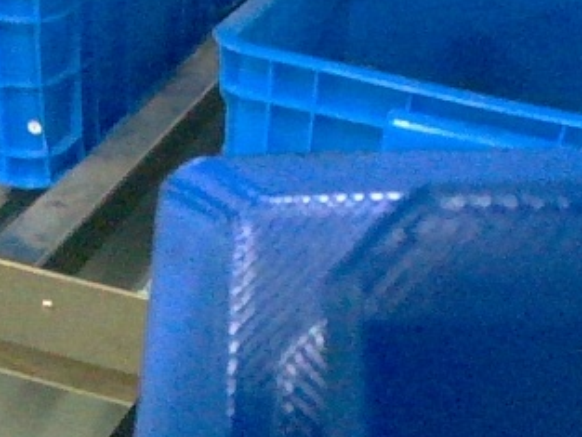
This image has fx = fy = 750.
**Question:** Looking at this photo, what's the depth of the spot at pixel column 281, row 365? No need to be exact.
**Answer:** 13 cm.

**Question:** How far into the scene is the spot at pixel column 331, row 331, counting from the camera? No need to be exact.
**Answer:** 12 cm.

**Question:** What's the front-to-back distance from the spot at pixel column 406, row 263 to the spot at pixel column 39, row 330, relative to the camera? No need to be exact.
**Answer:** 40 cm.

**Question:** what is distance of the spot at pixel column 79, row 356 to the camera
No need to be exact.
**Answer:** 53 cm.

**Question:** Could you tell me how far apart the spot at pixel column 406, row 263 and the spot at pixel column 331, row 331 really are? No need to be exact.
**Answer:** 2 cm.

**Question:** checking depth order, the spot at pixel column 64, row 337 or the spot at pixel column 196, row 114 nearer the camera?
**Answer:** The spot at pixel column 64, row 337.

**Question:** Any idea how far the spot at pixel column 281, row 365 is from the spot at pixel column 196, row 114? No need to be exact.
**Answer:** 58 cm.

